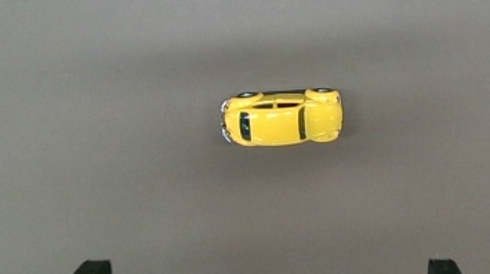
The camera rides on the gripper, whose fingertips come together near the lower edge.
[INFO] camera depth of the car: 46.2 centimetres
